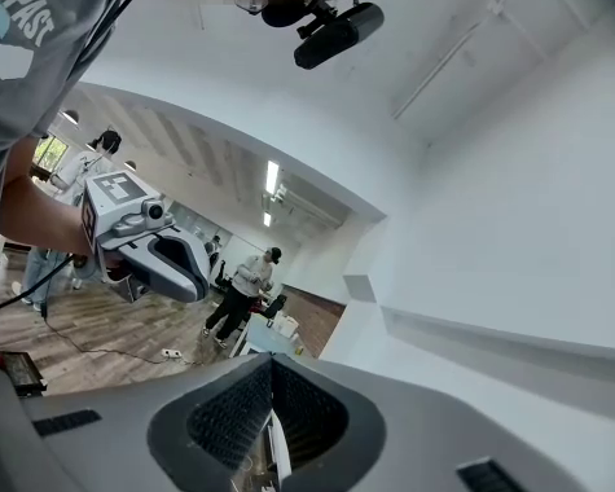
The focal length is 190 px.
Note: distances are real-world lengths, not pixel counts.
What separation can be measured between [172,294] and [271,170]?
3.071 meters

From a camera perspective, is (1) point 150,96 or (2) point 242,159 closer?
(1) point 150,96

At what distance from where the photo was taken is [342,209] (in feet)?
11.125

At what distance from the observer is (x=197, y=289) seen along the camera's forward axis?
169 millimetres

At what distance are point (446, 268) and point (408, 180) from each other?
0.917 meters

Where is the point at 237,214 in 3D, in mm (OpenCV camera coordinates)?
(-2083, -988, 5626)

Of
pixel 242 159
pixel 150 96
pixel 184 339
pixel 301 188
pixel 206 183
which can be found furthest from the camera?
pixel 206 183

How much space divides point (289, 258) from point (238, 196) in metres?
2.458

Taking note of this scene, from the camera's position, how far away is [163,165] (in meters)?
5.272

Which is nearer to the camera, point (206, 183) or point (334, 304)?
point (334, 304)

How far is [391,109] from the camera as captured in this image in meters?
1.611

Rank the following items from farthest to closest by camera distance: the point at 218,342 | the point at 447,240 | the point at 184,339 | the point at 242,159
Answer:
the point at 242,159 → the point at 218,342 → the point at 184,339 → the point at 447,240

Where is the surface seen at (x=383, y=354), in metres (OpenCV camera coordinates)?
(0.500, 0.663, 1.112)

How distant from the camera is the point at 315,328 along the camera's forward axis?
2.302 metres

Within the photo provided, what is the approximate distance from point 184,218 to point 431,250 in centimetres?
630.4

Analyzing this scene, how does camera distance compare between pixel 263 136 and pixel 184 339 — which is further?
pixel 184 339

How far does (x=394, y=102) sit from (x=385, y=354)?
2091 mm

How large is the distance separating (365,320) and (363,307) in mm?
132

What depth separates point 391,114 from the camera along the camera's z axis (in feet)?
5.255

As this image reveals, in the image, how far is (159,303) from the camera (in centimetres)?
246.7

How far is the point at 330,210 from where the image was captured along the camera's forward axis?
3.373 meters

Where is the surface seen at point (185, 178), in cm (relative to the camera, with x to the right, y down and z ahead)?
(-382.0, -228.3, 539.7)

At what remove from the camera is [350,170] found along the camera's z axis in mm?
1395
